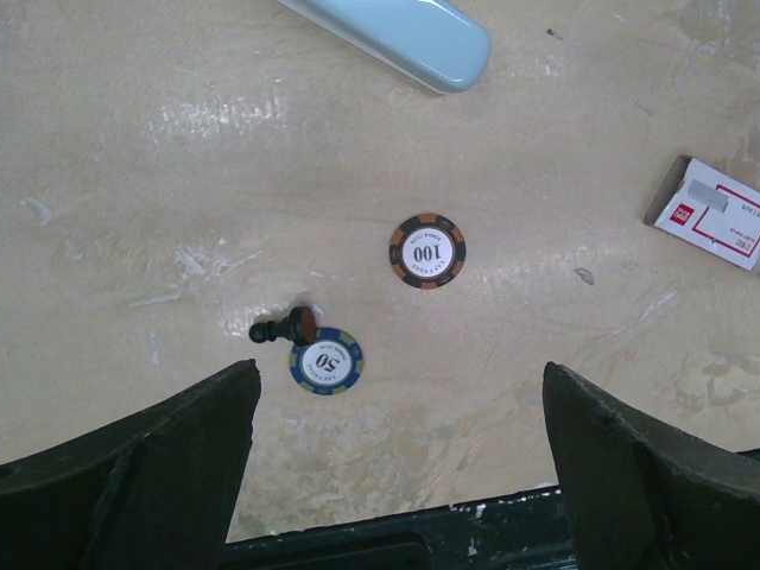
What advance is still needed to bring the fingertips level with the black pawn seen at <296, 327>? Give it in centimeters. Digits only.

7.5

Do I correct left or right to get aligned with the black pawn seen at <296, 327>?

left

